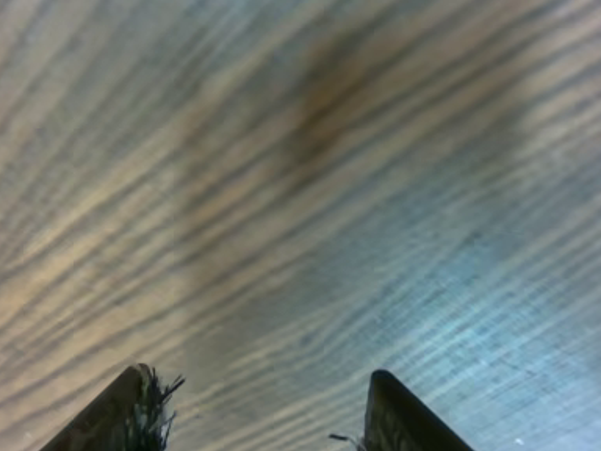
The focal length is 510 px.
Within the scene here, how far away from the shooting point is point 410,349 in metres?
0.15

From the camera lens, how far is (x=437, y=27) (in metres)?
0.12

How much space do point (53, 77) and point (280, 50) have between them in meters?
0.06

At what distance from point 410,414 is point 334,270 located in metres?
0.07

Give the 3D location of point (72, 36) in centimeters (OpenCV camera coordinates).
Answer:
(-5.8, -4.8, 12.3)

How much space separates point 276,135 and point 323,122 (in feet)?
0.04

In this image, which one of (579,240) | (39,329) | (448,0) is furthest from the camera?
(39,329)

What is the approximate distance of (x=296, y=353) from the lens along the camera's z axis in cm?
15.6

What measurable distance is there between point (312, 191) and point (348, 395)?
0.221ft

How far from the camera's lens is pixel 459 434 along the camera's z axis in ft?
0.54

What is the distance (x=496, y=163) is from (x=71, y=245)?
0.12m

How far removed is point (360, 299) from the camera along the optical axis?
14.7cm

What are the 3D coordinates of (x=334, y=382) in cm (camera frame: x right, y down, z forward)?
(1.0, 4.8, 15.9)

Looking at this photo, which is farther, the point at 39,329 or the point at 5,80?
the point at 39,329

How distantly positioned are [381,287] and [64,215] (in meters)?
0.09

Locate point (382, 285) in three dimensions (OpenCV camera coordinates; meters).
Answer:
(0.023, 0.017, 0.145)

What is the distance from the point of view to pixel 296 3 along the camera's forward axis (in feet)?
0.39

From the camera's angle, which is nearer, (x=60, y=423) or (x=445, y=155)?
(x=445, y=155)

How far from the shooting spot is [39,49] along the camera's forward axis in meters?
0.12

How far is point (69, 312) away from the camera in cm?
15.6

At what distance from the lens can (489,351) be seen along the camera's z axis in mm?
151

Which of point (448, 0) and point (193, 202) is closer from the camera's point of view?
point (448, 0)

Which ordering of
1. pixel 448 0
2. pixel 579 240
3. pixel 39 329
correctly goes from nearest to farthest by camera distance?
pixel 448 0 → pixel 579 240 → pixel 39 329
